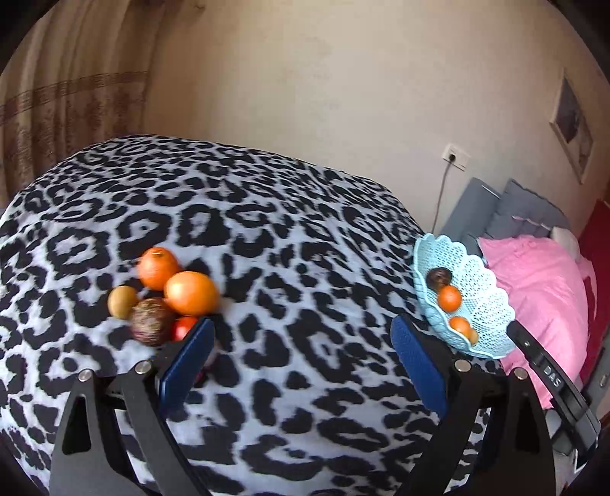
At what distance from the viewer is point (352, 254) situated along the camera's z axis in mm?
314

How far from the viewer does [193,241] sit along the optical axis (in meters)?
0.239

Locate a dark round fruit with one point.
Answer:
[152, 320]

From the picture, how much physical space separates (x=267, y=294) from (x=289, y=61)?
37.55 inches

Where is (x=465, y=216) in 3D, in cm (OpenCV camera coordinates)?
(90.6, -19.6, 106.2)

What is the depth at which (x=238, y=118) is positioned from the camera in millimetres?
863

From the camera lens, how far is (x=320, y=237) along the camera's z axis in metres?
0.315

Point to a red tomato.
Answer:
(185, 326)

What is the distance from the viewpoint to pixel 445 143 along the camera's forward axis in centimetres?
92.9

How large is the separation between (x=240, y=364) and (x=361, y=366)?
0.358 ft

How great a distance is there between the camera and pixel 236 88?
2.554ft

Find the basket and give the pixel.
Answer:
(484, 305)

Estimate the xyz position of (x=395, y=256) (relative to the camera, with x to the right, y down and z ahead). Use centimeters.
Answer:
(14.7, 0.7, 34.8)

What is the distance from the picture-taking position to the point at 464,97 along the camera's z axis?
0.765m

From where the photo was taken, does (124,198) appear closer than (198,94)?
Yes

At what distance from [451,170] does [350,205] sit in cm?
98.2

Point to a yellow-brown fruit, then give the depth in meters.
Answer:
[122,301], 0.142 meters

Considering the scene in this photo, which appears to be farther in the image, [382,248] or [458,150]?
[458,150]

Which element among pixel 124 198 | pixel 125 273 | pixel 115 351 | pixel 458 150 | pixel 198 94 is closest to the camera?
pixel 115 351

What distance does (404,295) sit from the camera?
0.948 feet

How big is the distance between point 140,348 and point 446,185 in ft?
4.507
